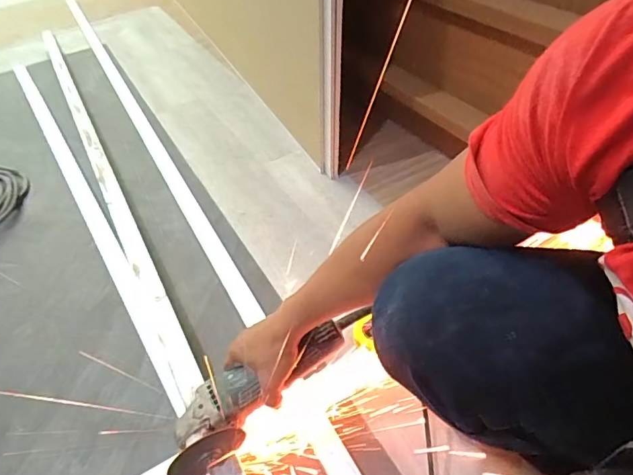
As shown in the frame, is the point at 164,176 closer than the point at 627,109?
No

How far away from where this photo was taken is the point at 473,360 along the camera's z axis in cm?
35.9

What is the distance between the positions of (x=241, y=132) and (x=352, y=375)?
0.932 meters

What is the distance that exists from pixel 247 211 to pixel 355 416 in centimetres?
57.4

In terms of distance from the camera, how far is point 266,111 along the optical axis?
4.989ft

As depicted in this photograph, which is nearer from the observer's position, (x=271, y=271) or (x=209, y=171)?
(x=271, y=271)

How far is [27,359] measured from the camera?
866mm

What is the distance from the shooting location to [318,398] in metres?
0.699

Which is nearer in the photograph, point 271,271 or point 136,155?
point 271,271

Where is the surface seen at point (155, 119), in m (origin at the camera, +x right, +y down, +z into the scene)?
(-0.529, -0.387, 1.542)

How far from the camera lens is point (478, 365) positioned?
0.359m

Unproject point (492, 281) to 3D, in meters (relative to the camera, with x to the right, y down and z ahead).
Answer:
(0.143, 0.036, 0.372)

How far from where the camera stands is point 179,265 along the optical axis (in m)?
1.012

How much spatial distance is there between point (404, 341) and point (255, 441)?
1.288ft

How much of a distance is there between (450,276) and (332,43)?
0.782 m

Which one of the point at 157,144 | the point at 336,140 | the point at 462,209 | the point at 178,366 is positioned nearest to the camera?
the point at 462,209

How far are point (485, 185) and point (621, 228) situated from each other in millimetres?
111

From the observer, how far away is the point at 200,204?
114.1 centimetres

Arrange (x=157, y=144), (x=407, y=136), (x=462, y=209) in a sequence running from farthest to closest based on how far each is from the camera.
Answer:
(x=157, y=144) > (x=407, y=136) > (x=462, y=209)

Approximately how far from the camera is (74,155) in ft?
4.394

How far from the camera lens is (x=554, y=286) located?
14.67 inches

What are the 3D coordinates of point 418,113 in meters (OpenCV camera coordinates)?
(0.247, -0.297, 1.105)

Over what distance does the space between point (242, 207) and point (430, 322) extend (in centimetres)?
81.4
